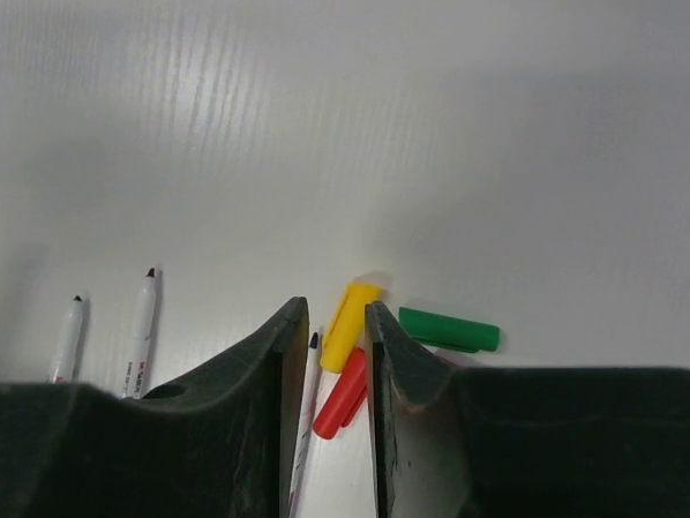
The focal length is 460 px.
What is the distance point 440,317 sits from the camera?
7.47 inches

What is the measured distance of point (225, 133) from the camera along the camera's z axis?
205 millimetres

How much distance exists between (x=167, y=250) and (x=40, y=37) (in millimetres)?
121

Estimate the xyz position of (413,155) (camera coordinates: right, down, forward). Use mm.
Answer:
(29, -44, 193)

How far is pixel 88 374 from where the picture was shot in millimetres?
222

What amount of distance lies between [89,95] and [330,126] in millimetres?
118

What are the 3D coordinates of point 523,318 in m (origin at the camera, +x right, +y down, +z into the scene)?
(0.075, 0.025, 0.189)

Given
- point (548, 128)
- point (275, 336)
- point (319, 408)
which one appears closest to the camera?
point (275, 336)

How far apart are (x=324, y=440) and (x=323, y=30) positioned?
0.182 meters

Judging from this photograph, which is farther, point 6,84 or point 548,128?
point 6,84

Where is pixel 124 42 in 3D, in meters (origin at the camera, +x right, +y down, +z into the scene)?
(-0.104, -0.102, 0.211)

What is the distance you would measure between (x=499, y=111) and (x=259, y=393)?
0.158m

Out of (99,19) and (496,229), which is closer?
(496,229)

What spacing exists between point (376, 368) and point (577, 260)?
0.425 feet

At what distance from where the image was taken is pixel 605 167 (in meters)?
0.181

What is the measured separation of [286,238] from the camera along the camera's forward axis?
0.203 m

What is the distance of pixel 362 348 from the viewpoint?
0.199 meters

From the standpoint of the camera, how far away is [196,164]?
0.682ft

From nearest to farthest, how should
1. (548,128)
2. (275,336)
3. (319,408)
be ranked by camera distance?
(275,336) → (548,128) → (319,408)

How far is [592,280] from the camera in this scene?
7.22 inches

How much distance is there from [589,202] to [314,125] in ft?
0.393

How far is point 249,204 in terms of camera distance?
0.205 metres

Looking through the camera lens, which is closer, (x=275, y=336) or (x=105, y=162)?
(x=275, y=336)
